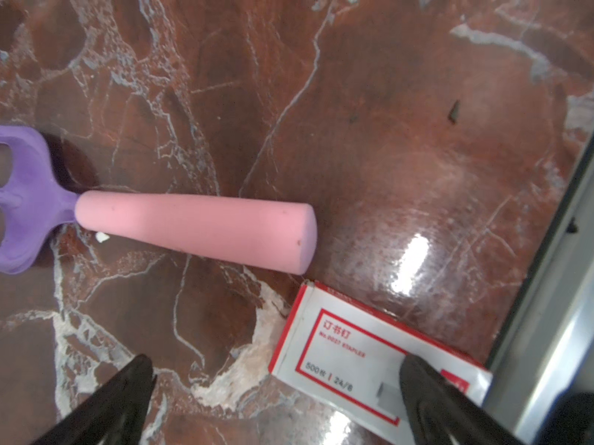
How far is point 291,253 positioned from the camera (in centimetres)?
8.7

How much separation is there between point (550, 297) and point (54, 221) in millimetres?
209

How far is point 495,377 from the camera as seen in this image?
0.364 ft

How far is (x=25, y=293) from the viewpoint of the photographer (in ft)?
0.40

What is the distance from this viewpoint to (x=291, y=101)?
0.11 m

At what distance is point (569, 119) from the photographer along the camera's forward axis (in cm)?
10.3

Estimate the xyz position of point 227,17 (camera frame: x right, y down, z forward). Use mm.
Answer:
(-32, -86, 111)

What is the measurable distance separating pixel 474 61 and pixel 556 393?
0.12m

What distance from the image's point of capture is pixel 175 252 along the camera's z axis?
11.4cm

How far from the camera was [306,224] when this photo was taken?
0.09 metres

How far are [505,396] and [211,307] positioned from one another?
0.13m

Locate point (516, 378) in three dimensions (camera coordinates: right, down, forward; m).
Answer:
(0.086, 0.057, 0.107)

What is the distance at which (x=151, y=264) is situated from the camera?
11.6 centimetres

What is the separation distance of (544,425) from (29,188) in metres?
0.24
